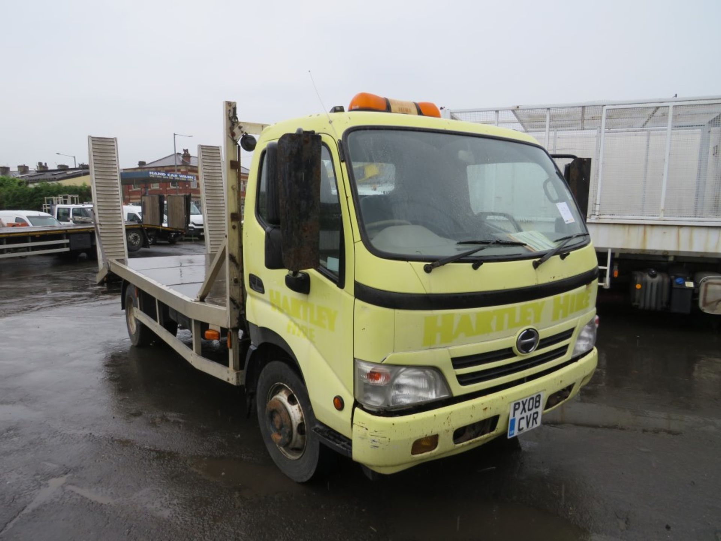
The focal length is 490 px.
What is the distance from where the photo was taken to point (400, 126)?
2.73m

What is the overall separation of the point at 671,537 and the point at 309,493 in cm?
198

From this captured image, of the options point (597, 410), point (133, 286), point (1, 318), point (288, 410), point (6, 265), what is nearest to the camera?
point (288, 410)

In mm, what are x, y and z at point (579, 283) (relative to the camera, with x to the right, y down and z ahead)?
(1279, 78, 2871)

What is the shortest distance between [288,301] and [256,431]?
1.56 metres

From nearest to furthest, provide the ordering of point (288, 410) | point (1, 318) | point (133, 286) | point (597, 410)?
point (288, 410)
point (597, 410)
point (133, 286)
point (1, 318)

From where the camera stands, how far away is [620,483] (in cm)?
310

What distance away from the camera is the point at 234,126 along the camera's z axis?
3.30 meters

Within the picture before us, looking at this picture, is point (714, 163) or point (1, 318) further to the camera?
point (1, 318)

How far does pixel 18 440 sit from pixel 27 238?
12655 mm

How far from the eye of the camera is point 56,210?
67.4 ft

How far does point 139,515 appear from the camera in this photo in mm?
2809

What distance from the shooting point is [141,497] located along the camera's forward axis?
9.80 feet

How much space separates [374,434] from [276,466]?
133cm

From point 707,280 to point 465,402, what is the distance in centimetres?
538

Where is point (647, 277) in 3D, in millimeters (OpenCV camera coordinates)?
(3788, 96, 6484)

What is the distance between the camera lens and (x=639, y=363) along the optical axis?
5426 mm

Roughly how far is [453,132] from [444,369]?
1429mm

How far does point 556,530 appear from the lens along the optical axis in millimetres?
2635

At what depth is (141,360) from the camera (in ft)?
18.6

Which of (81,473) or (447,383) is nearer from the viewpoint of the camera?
(447,383)

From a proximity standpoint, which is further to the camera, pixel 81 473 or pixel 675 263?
pixel 675 263

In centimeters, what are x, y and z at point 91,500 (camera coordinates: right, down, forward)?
(-161, 138, 295)
